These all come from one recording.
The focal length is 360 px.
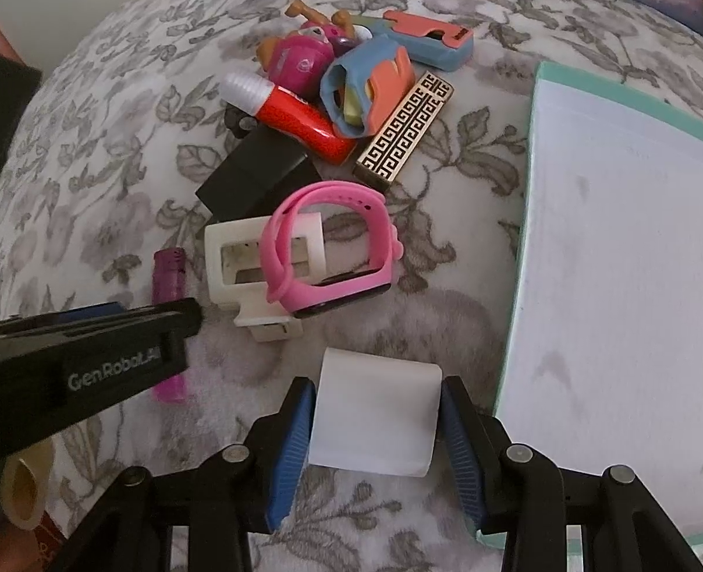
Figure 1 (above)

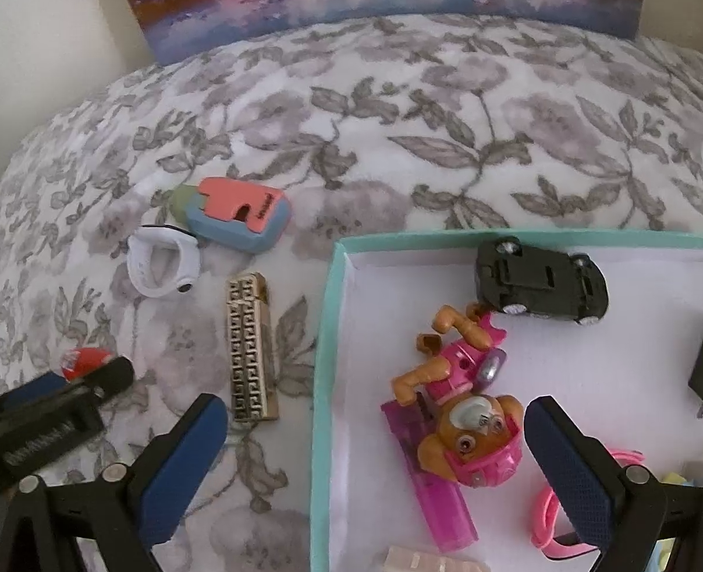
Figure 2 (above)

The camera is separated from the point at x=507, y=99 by 22.3 centimeters.
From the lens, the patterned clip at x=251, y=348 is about 18.1 centimeters away.
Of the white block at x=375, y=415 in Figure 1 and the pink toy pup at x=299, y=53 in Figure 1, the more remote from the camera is the pink toy pup.
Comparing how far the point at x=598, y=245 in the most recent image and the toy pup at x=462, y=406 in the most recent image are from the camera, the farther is the point at x=598, y=245 in the most recent image.
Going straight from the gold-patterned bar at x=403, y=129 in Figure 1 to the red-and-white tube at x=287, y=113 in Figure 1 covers 5.8 centimeters.
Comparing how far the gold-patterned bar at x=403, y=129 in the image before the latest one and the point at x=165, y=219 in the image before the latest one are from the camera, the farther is the point at x=165, y=219 in the image before the latest one.
